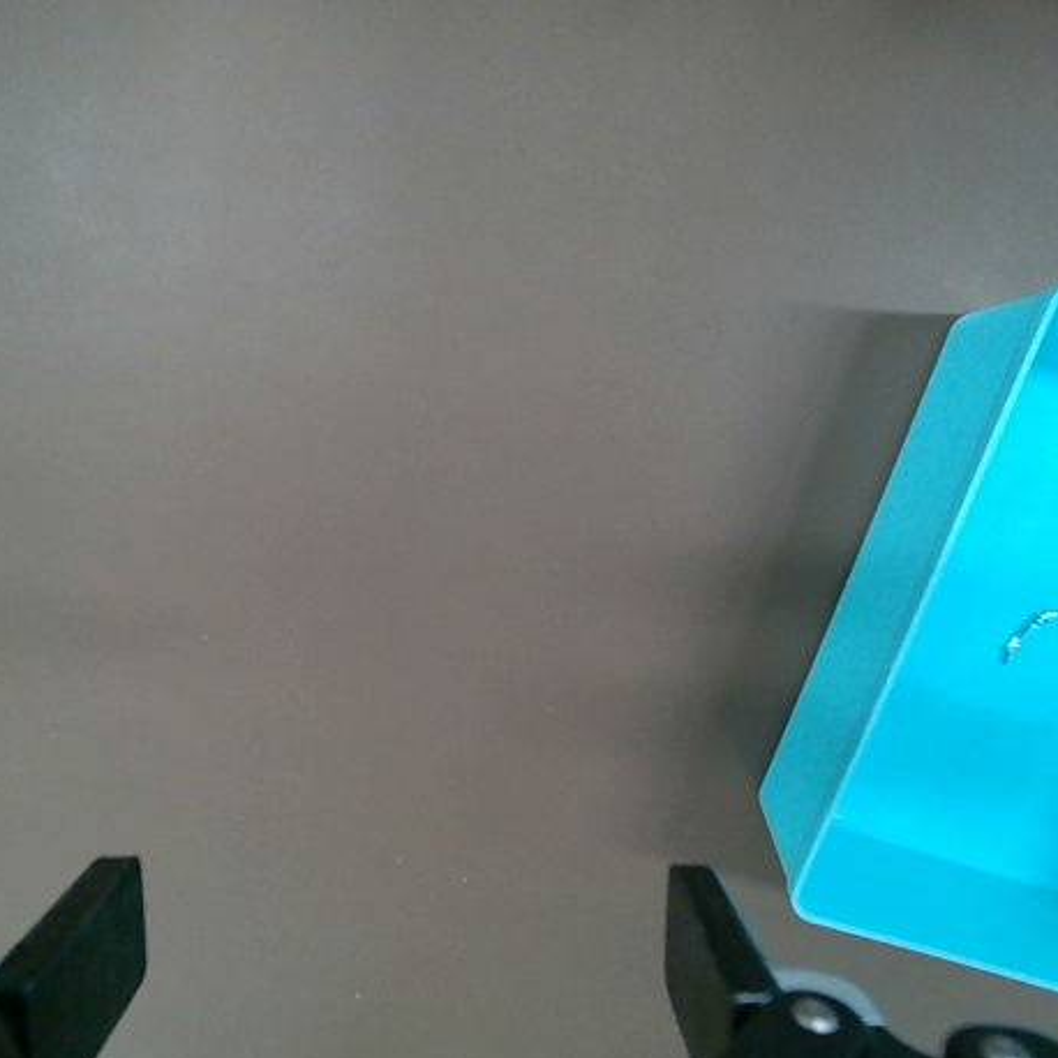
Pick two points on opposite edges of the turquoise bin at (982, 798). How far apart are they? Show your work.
Actual size ≈ 33.1 cm
Edge pixels: (982, 310), (982, 969)
Apparent size = 969 - 310 = 659 px
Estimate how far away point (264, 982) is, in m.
0.575
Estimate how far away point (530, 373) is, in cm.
48.8
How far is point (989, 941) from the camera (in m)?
0.465
